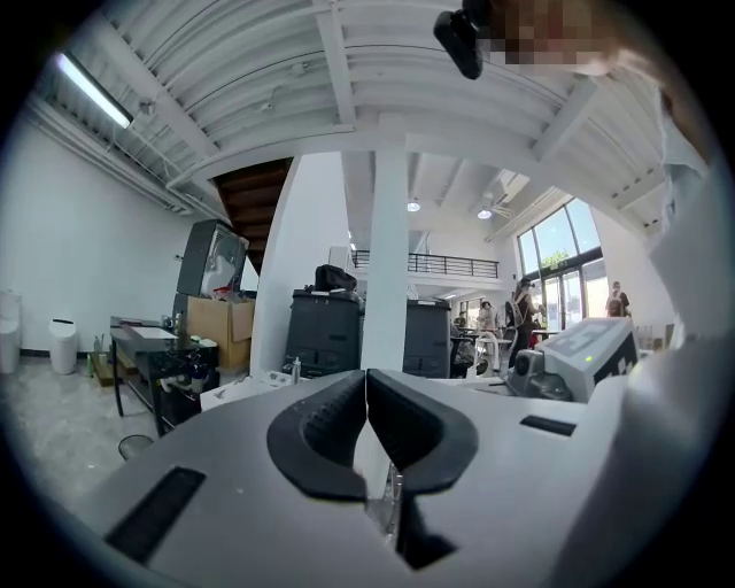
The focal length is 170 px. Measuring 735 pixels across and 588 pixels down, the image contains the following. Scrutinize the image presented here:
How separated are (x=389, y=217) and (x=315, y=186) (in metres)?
1.405

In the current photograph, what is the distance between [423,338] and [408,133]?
1637 mm

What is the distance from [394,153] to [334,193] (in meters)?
1.804

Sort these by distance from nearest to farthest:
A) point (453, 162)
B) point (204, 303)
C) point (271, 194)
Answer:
point (204, 303), point (271, 194), point (453, 162)

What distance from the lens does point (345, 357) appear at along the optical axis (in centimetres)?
115.3

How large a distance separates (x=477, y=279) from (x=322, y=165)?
21.187 ft

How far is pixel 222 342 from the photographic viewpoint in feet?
3.115

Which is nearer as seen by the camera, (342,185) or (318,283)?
(318,283)

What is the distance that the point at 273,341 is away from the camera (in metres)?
1.275

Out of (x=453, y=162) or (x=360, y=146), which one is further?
(x=453, y=162)

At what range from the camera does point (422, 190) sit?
17.572 ft

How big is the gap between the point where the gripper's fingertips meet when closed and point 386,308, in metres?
0.767

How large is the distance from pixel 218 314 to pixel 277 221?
0.848m

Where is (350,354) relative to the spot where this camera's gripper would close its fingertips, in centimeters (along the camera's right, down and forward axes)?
(-10.6, 40.7, 105.8)

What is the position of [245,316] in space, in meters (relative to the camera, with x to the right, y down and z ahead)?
(-0.852, 0.197, 1.086)

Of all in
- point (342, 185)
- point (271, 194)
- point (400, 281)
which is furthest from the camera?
point (342, 185)

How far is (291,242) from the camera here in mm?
1470

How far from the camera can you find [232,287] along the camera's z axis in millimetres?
1719

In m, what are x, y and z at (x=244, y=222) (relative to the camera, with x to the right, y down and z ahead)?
(-1.850, -1.024, 2.248)

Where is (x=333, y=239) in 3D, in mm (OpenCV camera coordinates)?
(-517, -823, 2795)

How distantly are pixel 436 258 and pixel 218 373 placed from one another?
277.62 inches

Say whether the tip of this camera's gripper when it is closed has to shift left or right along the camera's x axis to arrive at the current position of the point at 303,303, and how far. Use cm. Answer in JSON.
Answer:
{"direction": "left", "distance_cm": 45.7}

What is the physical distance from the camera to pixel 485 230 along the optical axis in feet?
20.271

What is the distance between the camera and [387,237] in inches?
36.78

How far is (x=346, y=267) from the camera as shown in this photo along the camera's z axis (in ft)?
8.567

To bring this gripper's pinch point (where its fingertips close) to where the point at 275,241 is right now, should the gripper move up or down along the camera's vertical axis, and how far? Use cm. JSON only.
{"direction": "up", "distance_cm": 42.7}

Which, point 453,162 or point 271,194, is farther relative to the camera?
point 453,162
